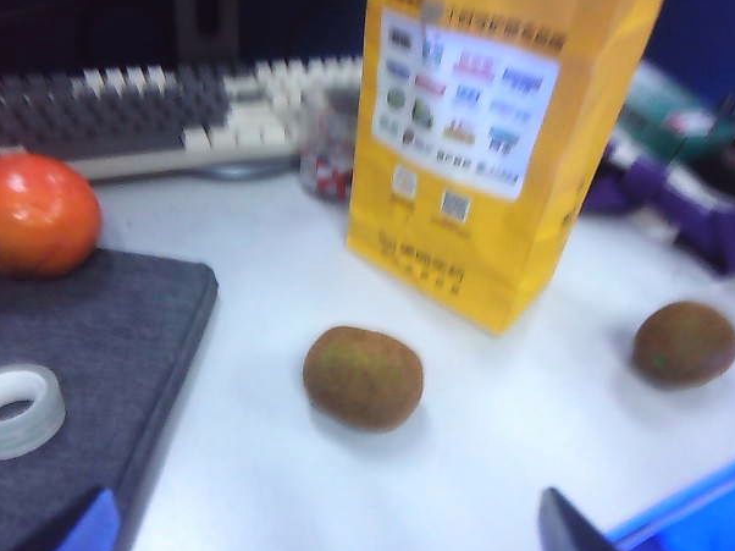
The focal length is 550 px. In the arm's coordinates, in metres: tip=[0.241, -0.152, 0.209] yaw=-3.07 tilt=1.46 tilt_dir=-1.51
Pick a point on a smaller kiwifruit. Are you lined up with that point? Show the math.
Smaller kiwifruit: pixel (364, 376)
Spot straight below the gripper: below the picture
Offset right in the picture ≈ 0.011 m
Offset up in the picture ≈ 0.156 m
Picture right, in the arm's axes = (cos(yaw), sin(yaw)) = (cos(-3.07), sin(-3.07)) = (-0.997, -0.072)
Picture up, in the arm's axes = (-sin(yaw), cos(yaw)) = (0.072, -0.997)
Move = offset right × picture right + offset up × picture up = 0.011 × (-0.997, -0.072) + 0.156 × (0.072, -0.997) = (0.000, -0.156) m
Target = tip + move = (0.241, -0.152) + (0.000, -0.156) = (0.241, -0.308) m
Distance to move = √(0.000² + (-0.156)²) = 0.156 m
Lined up (within 0.02 m)? 0.156 ≥ 0.02, so no
